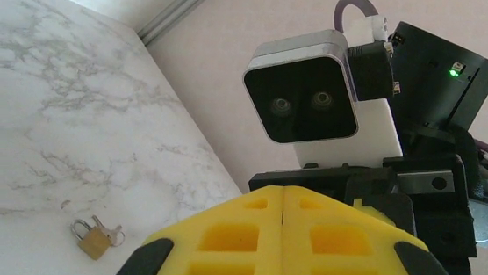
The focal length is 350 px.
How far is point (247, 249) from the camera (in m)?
0.072
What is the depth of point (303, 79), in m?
0.135
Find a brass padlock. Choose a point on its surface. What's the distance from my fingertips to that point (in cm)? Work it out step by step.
Where the fingertips would meet: pixel (283, 204), depth ≈ 9.5 cm
Brass padlock: pixel (94, 242), depth ≈ 33.2 cm
Ahead = object depth − fingertip depth = 33.2 − 9.5 = 23.7 cm
Right of the fingertips ≈ -18.2 cm
Down from the fingertips ≈ 11.3 cm
Distance = √(ahead² + right² + down²) = √(23.7² + (-18.2)² + 11.3²) = 31.9 cm
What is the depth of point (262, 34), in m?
0.813
